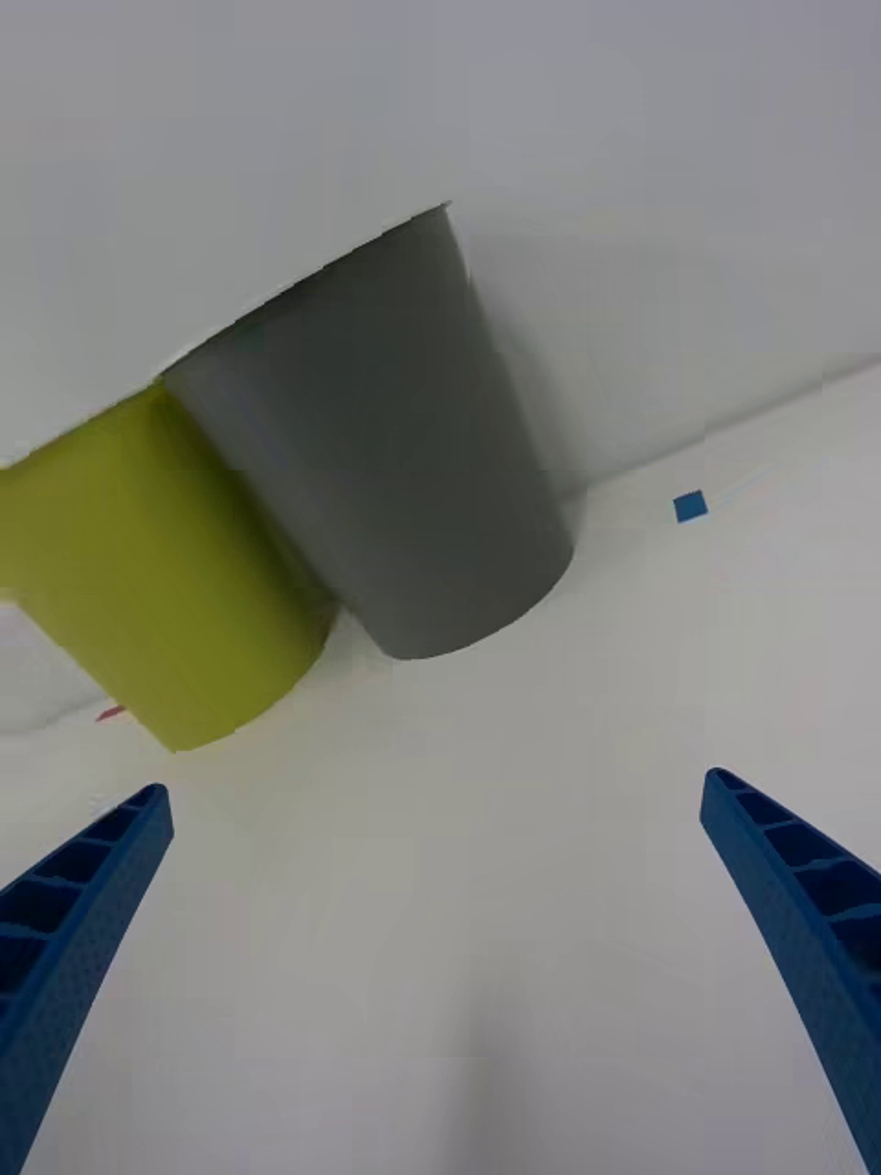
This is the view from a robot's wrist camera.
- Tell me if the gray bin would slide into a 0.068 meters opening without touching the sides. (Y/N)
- N
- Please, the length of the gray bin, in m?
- Around 0.226 meters long.
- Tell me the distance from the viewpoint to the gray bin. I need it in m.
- Approximately 0.382 meters.
